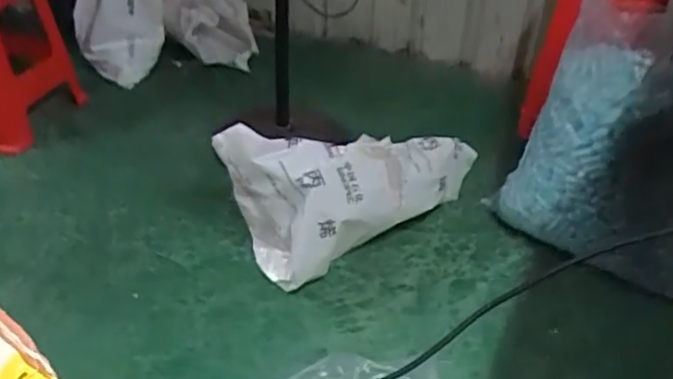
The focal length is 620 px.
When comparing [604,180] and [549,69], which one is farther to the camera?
[549,69]

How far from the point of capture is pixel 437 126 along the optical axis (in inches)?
83.95

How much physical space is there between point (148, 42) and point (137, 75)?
0.133 m

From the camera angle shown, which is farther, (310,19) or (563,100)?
(310,19)

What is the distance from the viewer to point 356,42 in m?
2.250

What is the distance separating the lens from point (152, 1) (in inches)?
95.74

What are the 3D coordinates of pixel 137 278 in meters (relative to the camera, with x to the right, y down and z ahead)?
(-0.502, 0.225, 1.561)

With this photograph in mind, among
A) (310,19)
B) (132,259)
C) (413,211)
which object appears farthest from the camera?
(310,19)

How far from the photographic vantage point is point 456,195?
1.728m

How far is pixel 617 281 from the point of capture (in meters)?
1.445

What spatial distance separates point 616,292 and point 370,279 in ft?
1.871

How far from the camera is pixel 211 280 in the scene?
147.7 cm

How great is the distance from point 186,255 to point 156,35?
1.129m

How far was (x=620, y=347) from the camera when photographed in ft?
4.345

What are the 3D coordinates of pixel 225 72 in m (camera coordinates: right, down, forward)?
(-0.450, -0.473, 2.509)

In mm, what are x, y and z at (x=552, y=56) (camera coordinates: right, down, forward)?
(576, -356, 1654)

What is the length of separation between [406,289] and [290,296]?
11.14 inches

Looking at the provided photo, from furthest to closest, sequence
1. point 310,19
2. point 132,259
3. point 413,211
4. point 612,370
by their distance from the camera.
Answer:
1. point 310,19
2. point 132,259
3. point 413,211
4. point 612,370

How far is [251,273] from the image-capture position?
1.471 metres

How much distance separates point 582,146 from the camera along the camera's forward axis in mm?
1314

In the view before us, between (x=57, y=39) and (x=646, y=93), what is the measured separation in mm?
1747

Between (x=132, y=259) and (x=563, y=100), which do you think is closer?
(x=563, y=100)

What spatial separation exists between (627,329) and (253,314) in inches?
32.53
